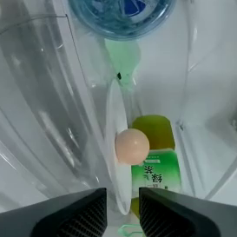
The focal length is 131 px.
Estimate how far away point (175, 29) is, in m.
0.27
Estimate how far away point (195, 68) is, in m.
0.33
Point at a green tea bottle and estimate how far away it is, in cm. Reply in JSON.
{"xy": [155, 164], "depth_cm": 23.5}
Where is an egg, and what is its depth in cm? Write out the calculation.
Position in the image: (130, 146)
Edges: (132, 129), (132, 165)
Span in pixels = 165 - 129 = 36 px
Real span ≈ 4.1 cm
Depth = focal length * real span / span in pixels = 131 * 4.1 / 36 = 14.9 cm
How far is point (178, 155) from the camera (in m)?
0.36
